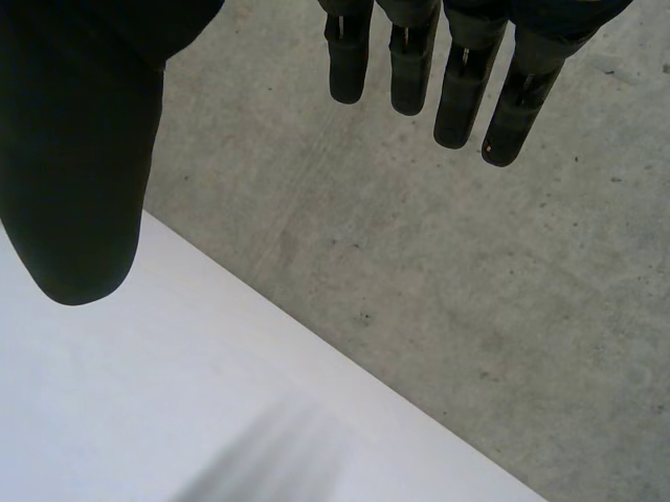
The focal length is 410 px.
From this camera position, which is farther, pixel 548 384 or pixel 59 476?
pixel 548 384

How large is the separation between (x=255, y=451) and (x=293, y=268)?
36.6 centimetres

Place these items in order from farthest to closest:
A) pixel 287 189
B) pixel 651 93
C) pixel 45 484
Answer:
pixel 287 189
pixel 651 93
pixel 45 484

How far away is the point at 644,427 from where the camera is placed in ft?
1.882

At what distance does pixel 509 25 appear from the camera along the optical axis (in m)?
0.592

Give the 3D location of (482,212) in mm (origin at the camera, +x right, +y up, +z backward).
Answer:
(227, 52, -620)

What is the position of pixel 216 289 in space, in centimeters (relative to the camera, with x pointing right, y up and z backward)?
(-18.3, -6.6, -65.7)

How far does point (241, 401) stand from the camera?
17.47 inches

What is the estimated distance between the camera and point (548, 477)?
24.25 inches

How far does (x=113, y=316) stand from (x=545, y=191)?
0.590 m

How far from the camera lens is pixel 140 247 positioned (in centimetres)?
65.0

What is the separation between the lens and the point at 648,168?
1.812ft

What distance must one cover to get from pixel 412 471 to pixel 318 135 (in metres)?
0.513

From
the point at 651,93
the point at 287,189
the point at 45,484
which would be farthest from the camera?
the point at 287,189

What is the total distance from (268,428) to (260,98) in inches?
21.14

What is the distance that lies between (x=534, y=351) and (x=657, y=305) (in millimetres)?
171

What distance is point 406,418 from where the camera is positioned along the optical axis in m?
0.609

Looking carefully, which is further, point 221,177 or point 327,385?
point 221,177

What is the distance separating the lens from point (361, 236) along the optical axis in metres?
0.680

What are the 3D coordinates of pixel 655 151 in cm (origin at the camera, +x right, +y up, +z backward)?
(43.6, 13.0, -54.8)

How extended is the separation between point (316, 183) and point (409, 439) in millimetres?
417

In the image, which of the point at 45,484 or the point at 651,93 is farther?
the point at 651,93

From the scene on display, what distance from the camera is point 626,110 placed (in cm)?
55.5
